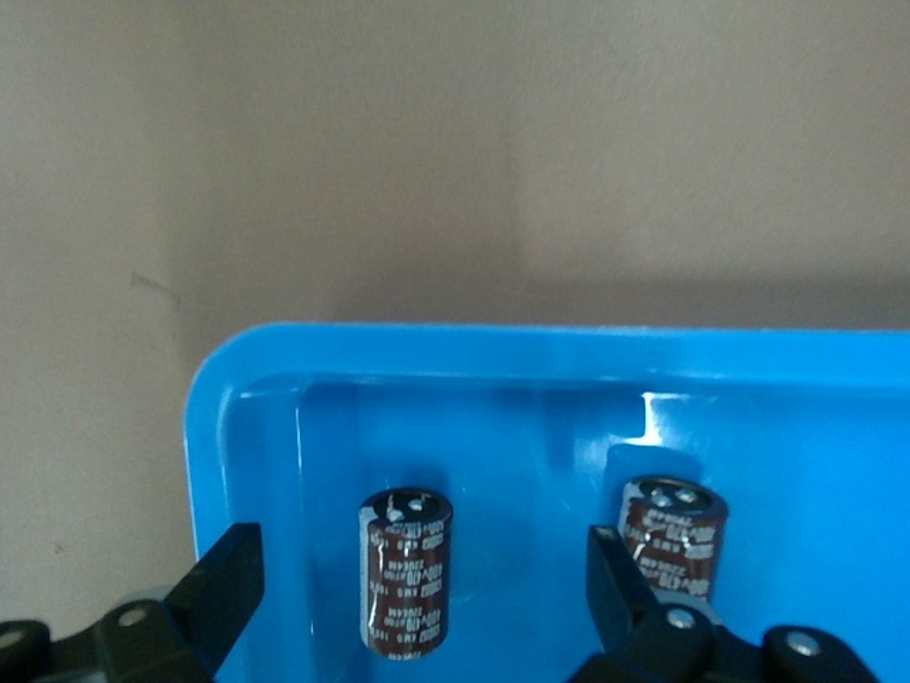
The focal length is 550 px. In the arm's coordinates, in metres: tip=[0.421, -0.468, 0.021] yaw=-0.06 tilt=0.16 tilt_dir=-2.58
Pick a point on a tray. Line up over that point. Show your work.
Tray: pixel (529, 423)
Going straight down, the gripper lands at: (425, 554)
Gap right in the picture: about 0.031 m
Gap up in the picture: about 0.033 m
Picture right, in the arm's axes = (cos(yaw), sin(yaw)) = (cos(-0.06), sin(-0.06)) = (0.998, -0.060)
Picture up, in the arm's axes = (-sin(yaw), cos(yaw)) = (0.060, 0.998)
Move = gap right * picture right + gap up * picture up = 0.031 * (0.998, -0.060) + 0.033 * (0.060, 0.998) = (0.033, 0.031) m
New position = tip + move = (0.421, -0.468) + (0.033, 0.031) = (0.454, -0.437) m
Length of the move = sqrt(0.033^2 + 0.031^2) = 0.045 m
Lined up before the move (within 0.02 m)? 0.045 >= 0.02, so no
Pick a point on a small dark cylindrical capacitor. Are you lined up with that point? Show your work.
Small dark cylindrical capacitor: pixel (405, 522)
Going straight down, the gripper lands at: (425, 554)
Gap right in the picture: about -0.007 m
Gap up in the picture: about 0.009 m
Picture right, in the arm's axes = (cos(yaw), sin(yaw)) = (cos(-0.06), sin(-0.06)) = (0.998, -0.060)
Picture up, in the arm's axes = (-sin(yaw), cos(yaw)) = (0.060, 0.998)
Move = gap right * picture right + gap up * picture up = -0.007 * (0.998, -0.060) + 0.009 * (0.060, 0.998) = (-0.006, 0.009) m
New position = tip + move = (0.421, -0.468) + (-0.006, 0.009) = (0.415, -0.459) m
Length of the move = sqrt((-0.006)^2 + 0.009^2) = 0.011 m
Lined up (within 0.02 m)? 0.011 < 0.02, so yes
